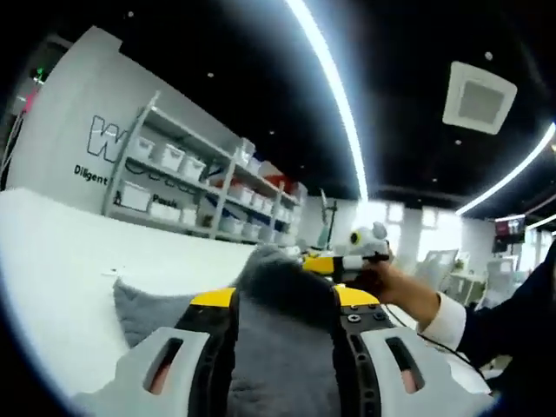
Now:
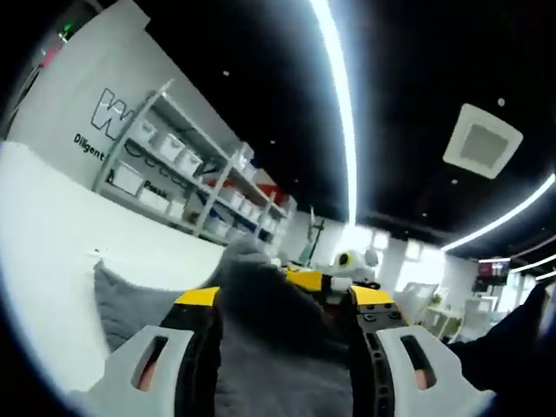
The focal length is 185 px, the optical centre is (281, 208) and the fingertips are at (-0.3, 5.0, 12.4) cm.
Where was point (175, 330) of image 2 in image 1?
[190, 331]
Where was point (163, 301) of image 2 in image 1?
[181, 306]
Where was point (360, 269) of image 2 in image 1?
[369, 244]
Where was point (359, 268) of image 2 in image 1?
[368, 243]
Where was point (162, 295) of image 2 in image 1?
[180, 301]
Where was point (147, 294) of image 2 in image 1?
[165, 303]
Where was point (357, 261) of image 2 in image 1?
[366, 237]
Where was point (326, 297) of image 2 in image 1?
[341, 275]
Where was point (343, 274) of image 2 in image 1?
[354, 253]
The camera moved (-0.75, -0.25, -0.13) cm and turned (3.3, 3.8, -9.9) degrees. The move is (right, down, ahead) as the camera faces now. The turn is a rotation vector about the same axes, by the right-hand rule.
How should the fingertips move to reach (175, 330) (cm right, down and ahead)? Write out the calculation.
Match in image 1: (190, 331)
Lens distortion: noticeable, but triangulation still works here
Corrected for the turn = (190, 331) rotated by (-3.3, -3.8, 9.9) degrees = (147, 332)
Shift in x = 147 - 175 = -28 px
Pixels from centre = 147 - 281 = -134 px
Depth = (focal length · move right - pixels from centre · move ahead) / shift = (185 · (-0.75) - (-134) · (-0.13)) / (-28) = (-138.75 - 17.42) / (-28) = -156.17 / (-28) = 5.6 cm
Right of the camera ≈ -4.5 cm
Down from the camera ≈ 5.2 cm
From the fingertips = (right, down, depth) - fingertips = (-4.5, 5.2, 5.6) - (-0.3, 5.0, 12.4) = (-4.2, 0.2, -6.8) cm
Between the fingers? no
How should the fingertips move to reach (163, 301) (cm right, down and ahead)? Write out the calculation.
Match in image 1: (181, 306)
Lens distortion: too large to triangulate
Depth ≈ 20.2 cm
Right of the camera ≈ -17.0 cm
Down from the camera ≈ 13.4 cm
From the fingertips = (right, down, depth) - fingertips = (-17.0, 13.4, 20.2) - (-0.3, 5.0, 12.4) = (-16.7, 8.4, 7.8) cm
Between the fingers? no
